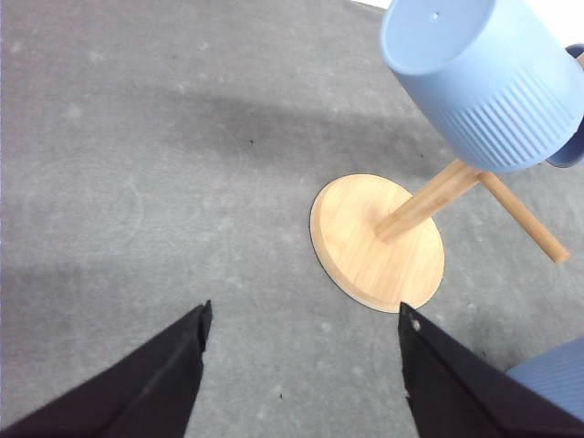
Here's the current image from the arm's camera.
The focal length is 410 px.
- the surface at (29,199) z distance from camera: 0.32 metres.
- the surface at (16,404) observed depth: 0.26 metres.
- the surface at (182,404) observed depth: 0.10 metres.
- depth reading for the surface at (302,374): 0.34 metres.
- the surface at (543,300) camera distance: 0.49 metres.
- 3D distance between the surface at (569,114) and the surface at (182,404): 0.22 metres.
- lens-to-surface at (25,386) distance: 0.26 metres.
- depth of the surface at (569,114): 0.21 metres.
